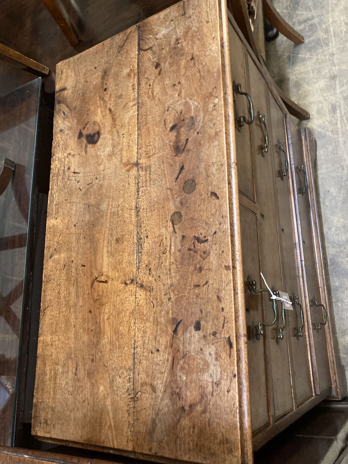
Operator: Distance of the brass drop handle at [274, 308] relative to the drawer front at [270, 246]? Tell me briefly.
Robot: 0.17 m or so.
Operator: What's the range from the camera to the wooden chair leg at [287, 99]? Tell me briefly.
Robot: About 1.82 m.
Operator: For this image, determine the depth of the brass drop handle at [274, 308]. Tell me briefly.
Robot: Roughly 1.23 m from the viewpoint.
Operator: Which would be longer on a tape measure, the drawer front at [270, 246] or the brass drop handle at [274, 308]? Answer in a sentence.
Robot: The drawer front is the bigger object.
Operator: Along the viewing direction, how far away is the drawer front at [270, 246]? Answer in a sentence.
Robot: It's about 1.34 m away.
